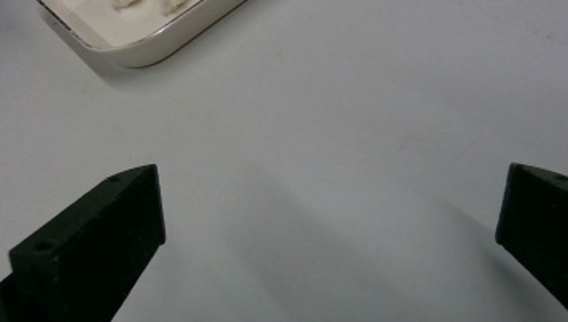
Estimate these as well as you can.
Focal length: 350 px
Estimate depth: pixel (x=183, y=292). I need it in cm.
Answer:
~11.3 centimetres
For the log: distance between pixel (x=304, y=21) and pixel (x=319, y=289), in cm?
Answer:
~13.2 centimetres
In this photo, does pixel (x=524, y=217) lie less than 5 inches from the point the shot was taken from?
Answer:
yes
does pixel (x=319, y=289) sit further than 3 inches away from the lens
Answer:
yes
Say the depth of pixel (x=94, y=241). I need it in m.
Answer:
~0.064 metres
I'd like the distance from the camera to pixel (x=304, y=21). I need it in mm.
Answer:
~176 millimetres
